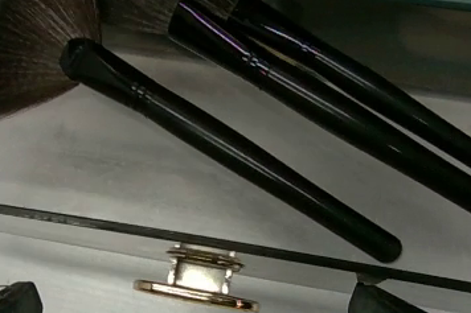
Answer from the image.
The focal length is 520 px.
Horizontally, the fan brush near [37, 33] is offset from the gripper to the left.
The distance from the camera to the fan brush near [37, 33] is 20.9 cm.
